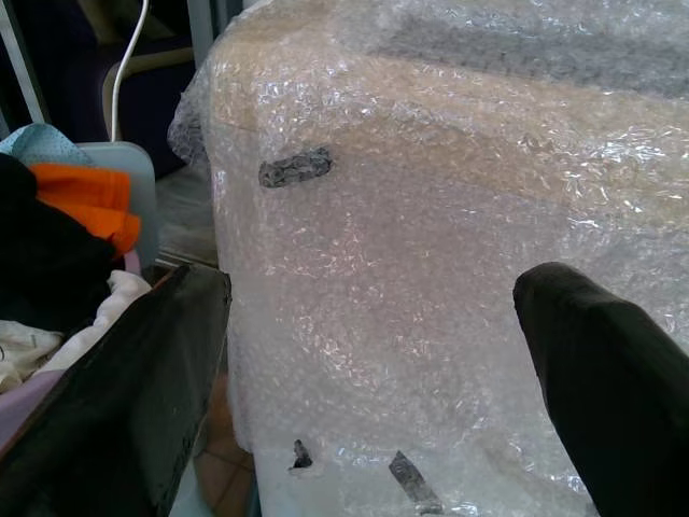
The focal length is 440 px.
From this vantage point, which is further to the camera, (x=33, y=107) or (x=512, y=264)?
(x=33, y=107)

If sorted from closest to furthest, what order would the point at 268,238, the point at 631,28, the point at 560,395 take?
the point at 560,395, the point at 631,28, the point at 268,238

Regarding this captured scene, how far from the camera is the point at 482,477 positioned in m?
0.29

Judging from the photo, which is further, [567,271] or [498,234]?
[498,234]

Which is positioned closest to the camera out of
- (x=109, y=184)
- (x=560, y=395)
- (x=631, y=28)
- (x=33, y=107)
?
(x=560, y=395)

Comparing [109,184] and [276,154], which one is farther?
[109,184]

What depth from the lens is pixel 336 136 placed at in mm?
252

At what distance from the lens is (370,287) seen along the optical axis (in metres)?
0.28

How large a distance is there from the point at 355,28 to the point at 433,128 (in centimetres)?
8.2

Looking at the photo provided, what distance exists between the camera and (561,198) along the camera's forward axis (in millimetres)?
212

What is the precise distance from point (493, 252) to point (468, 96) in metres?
0.08

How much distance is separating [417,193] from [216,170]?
15.1cm

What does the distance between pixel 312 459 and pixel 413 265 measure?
0.19 metres

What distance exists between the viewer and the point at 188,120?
1.060ft

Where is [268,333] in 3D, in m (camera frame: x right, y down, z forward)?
(-0.058, 0.062, 0.333)

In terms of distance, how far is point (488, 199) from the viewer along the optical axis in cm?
22.6

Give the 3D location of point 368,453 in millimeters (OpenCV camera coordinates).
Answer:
(17, 146, 316)

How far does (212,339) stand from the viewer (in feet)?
0.30

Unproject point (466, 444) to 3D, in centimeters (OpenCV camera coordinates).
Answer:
(8.1, 12.8, 29.0)

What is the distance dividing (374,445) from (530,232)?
188mm

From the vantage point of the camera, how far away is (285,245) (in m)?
0.30

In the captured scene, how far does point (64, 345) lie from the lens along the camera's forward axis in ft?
1.18

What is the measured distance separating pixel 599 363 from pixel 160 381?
0.227 ft
